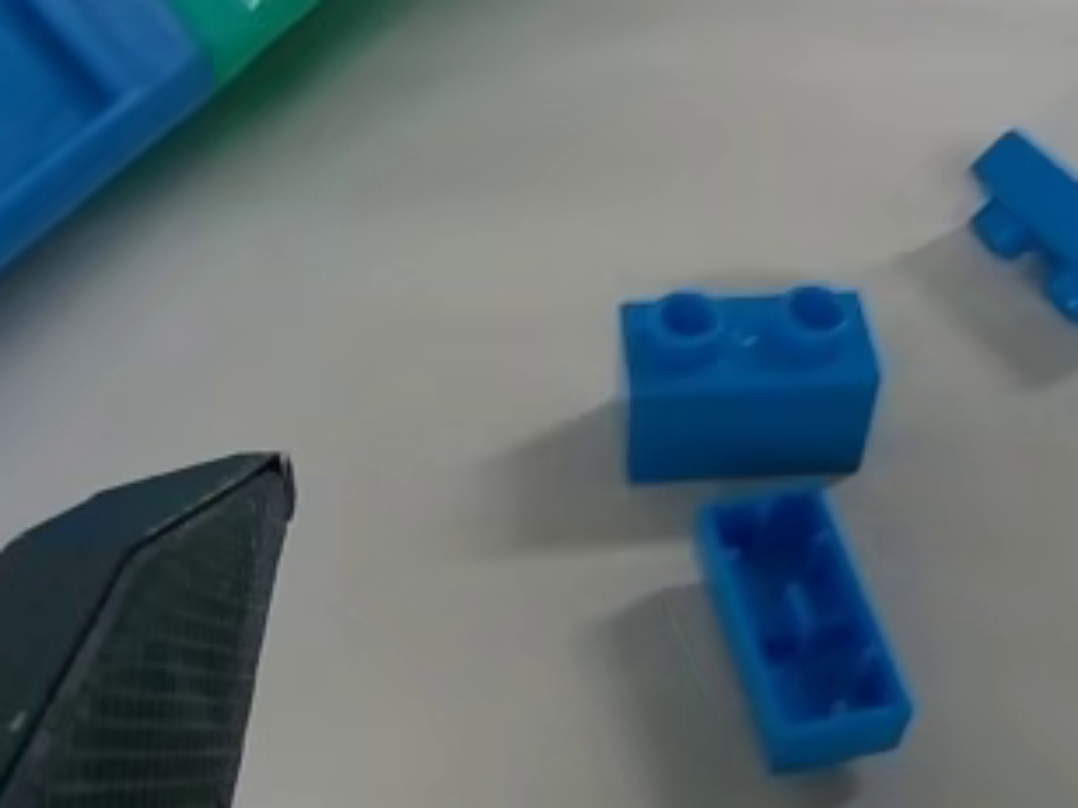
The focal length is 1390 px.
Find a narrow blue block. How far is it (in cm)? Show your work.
Pixel: (827, 701)
Edge pixels: (762, 499), (849, 761)
Size in pixels = sqrt((849 - 762)**2 + (761 - 499)**2) = 276 px
Real size ~ 3.4 cm
Depth = focal length * real size / size in pixels = 1390 * 3.4 / 276 = 17.1 cm
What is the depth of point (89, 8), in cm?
18.7
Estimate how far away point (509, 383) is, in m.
0.203
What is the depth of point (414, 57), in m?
0.248
